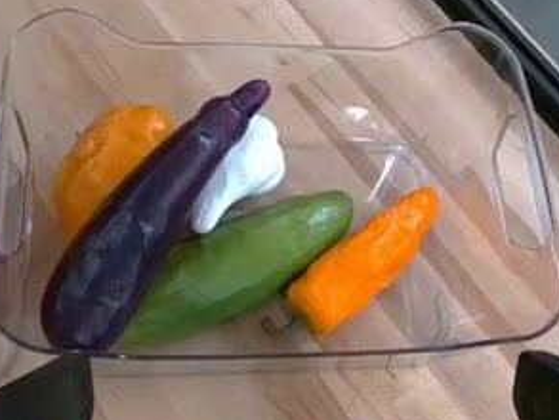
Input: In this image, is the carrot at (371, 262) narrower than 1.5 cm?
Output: Nope
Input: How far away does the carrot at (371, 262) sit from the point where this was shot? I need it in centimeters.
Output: Somewhere near 34.8 cm.
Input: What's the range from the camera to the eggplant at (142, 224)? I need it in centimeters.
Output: It's about 29.3 cm away.
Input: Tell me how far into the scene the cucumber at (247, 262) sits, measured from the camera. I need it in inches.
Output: 13.1 in, roughly.
